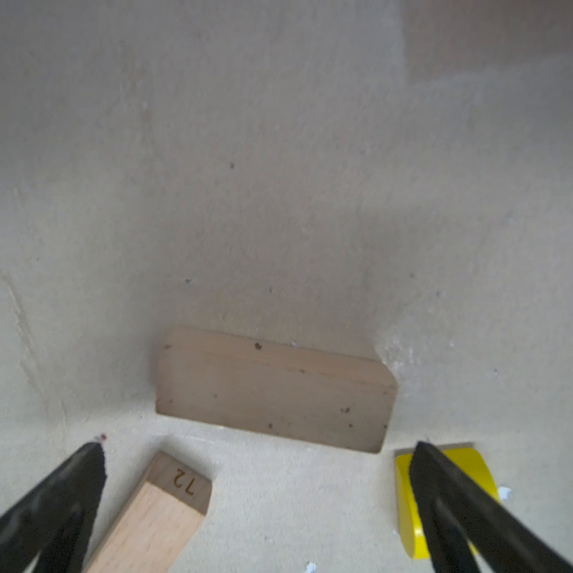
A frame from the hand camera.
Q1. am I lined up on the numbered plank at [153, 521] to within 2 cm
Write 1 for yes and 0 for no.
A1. 0

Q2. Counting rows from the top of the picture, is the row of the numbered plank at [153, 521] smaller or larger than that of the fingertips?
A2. The row number is larger for the numbered plank at [153, 521].

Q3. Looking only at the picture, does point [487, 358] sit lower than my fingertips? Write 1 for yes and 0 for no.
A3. 0.

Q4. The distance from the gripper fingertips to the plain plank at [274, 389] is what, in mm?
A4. I'd put it at 21 mm.

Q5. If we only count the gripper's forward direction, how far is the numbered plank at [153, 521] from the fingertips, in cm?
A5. It's 0.6 cm.

